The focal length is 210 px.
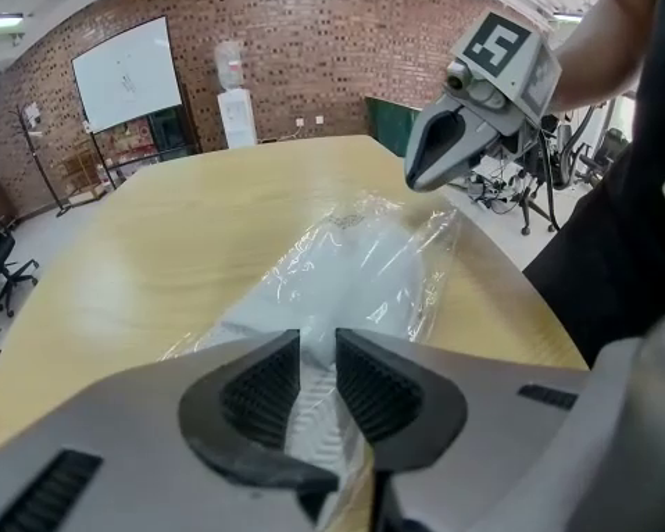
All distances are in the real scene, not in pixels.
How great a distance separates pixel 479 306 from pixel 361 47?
2.971m

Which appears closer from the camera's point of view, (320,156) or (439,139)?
(439,139)

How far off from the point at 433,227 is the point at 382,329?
14.1cm

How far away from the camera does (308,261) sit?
18.7cm

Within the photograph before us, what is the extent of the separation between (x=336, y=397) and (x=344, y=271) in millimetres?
95

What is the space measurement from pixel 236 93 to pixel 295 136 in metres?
0.914

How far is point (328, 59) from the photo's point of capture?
1700mm

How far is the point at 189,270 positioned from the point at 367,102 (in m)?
2.740

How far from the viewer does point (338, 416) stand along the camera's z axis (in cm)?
11.2

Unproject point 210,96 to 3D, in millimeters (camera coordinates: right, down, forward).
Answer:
(-1376, -1877, 1664)

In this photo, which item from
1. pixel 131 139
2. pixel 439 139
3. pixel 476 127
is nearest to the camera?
pixel 476 127

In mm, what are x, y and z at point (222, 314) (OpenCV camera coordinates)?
(-84, 40, 151)

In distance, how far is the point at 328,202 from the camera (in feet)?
0.843

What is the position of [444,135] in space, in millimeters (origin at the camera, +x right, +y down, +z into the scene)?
(128, -139, 191)

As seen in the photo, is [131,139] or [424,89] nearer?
[131,139]

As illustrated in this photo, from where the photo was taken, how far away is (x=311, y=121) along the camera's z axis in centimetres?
222.1

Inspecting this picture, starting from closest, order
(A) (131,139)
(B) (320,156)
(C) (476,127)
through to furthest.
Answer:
1. (C) (476,127)
2. (B) (320,156)
3. (A) (131,139)

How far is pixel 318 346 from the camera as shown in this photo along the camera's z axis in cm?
14.5

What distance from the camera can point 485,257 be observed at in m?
0.193

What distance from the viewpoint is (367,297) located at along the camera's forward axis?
161 millimetres

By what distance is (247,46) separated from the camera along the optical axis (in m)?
1.384

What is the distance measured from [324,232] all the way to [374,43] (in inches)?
117.13

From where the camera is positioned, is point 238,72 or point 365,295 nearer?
point 365,295
